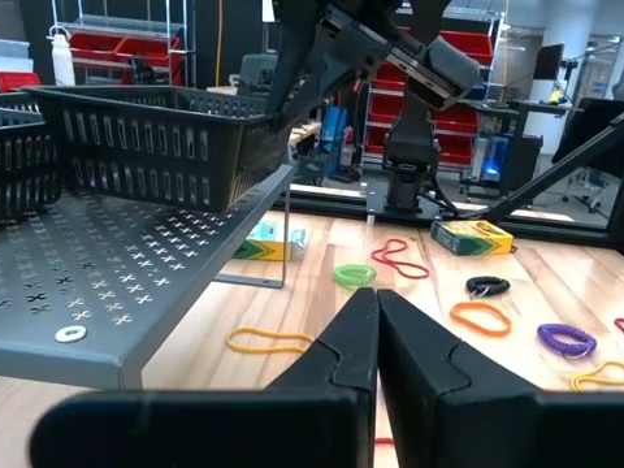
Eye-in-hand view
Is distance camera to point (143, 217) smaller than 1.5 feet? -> yes
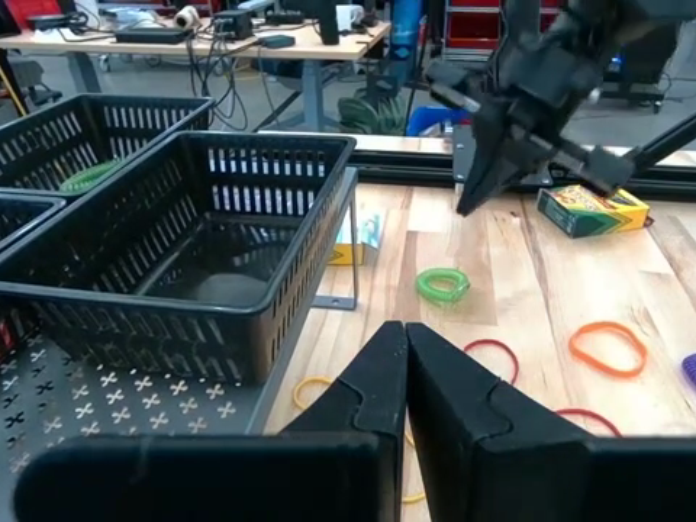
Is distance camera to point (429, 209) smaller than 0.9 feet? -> no
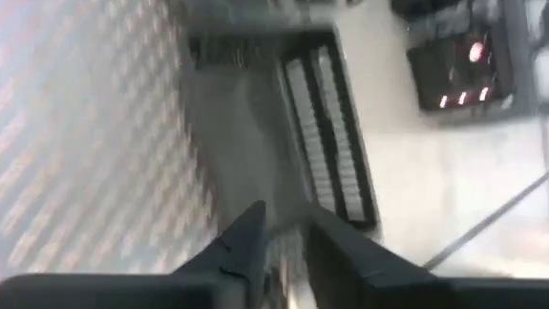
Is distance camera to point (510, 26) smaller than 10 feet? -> yes
